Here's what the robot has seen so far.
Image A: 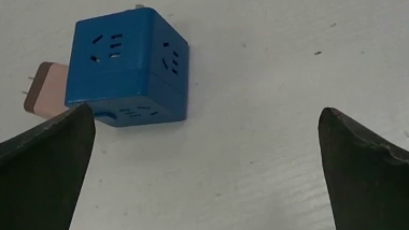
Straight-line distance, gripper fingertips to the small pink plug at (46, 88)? about 20.3 cm
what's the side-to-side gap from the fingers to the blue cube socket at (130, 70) left 4.9 cm
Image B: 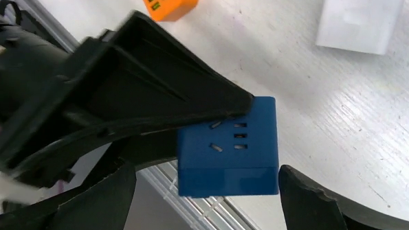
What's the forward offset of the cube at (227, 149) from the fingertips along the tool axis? about 1.1 cm
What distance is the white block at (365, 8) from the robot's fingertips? about 16.6 cm
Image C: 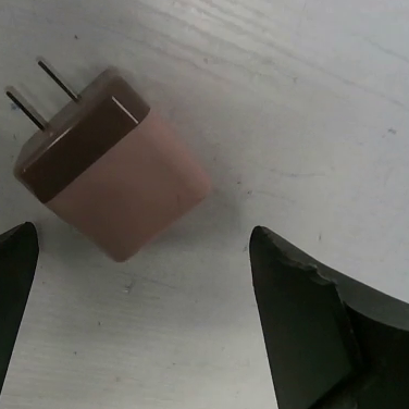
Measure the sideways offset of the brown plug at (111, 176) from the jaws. left 0.7 cm
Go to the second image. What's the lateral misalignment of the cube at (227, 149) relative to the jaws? right 1.2 cm
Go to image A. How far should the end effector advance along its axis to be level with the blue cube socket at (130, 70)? about 7.5 cm
